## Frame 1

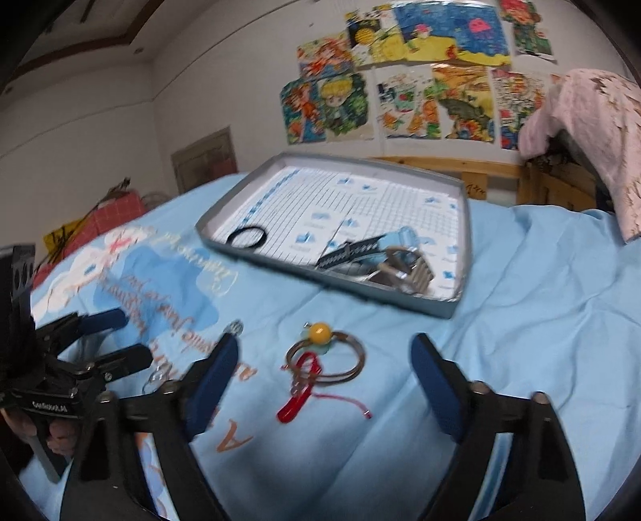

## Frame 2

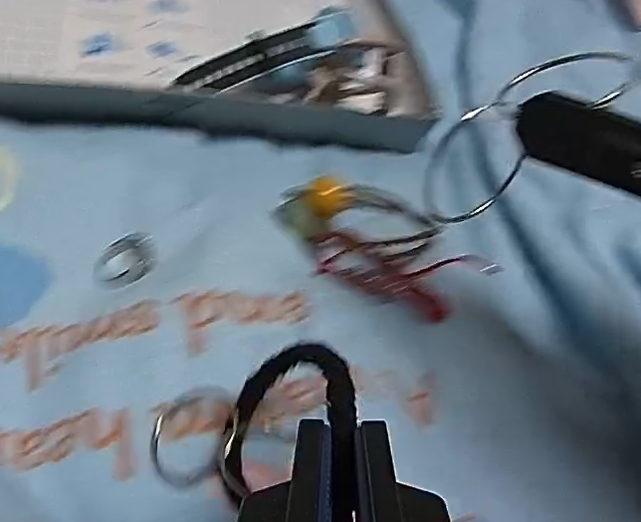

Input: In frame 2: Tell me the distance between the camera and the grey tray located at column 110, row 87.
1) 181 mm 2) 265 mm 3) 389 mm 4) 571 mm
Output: 2
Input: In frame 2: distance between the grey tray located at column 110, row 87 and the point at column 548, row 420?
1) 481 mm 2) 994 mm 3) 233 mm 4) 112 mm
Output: 3
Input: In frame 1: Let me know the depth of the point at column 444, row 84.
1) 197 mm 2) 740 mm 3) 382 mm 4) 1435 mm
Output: 2
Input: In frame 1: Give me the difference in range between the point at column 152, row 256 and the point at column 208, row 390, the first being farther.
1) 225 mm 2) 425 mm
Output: 1
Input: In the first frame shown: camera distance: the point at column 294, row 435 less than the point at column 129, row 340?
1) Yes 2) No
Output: 1
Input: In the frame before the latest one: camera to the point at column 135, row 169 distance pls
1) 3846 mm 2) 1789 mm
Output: 2
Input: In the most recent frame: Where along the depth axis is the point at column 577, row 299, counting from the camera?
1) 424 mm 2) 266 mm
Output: 2
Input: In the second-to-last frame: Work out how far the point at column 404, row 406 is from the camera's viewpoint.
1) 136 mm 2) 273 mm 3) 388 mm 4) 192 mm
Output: 1
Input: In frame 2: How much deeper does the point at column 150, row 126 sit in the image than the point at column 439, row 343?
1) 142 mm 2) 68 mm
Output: 2
